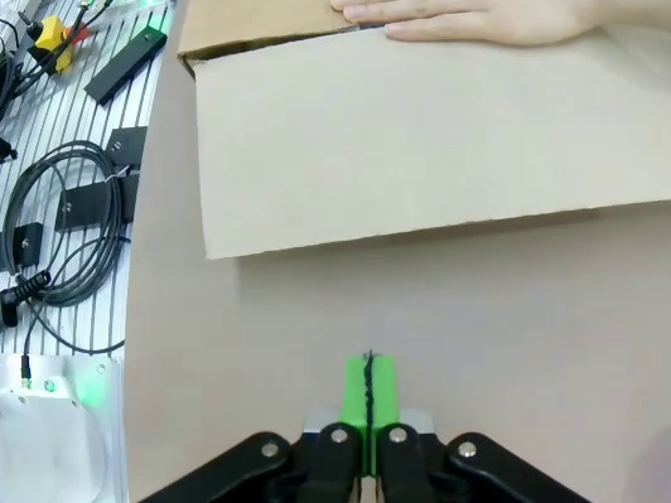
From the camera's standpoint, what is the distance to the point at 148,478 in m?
0.28

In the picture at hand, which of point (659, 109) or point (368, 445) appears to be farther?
point (659, 109)

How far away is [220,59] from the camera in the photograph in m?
0.27

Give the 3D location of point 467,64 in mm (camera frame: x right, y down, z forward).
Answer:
(77, -110, 242)

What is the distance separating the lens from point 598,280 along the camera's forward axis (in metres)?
0.28

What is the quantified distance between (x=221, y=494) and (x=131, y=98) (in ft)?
2.14

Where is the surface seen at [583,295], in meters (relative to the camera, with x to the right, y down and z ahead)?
(0.171, 0.030, 0.278)

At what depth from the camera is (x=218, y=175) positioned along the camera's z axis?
0.26 meters

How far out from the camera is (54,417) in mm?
391

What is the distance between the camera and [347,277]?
30.9 centimetres

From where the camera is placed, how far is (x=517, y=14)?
22.2 cm

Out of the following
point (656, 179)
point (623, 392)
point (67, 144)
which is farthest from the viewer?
point (67, 144)

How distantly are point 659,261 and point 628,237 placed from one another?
0.03 m

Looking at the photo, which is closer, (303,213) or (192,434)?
(303,213)

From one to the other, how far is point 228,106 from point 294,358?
16.9 cm

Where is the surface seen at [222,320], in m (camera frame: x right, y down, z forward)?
(-0.081, 0.050, 0.314)

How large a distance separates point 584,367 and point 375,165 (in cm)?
19.2

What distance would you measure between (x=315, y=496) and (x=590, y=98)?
0.846ft

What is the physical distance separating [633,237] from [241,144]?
28.2 cm

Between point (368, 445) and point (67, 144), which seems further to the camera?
point (67, 144)

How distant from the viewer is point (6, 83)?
0.60m

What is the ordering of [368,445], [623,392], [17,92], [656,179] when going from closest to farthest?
[368,445] < [656,179] < [623,392] < [17,92]

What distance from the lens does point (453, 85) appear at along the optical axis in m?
0.24
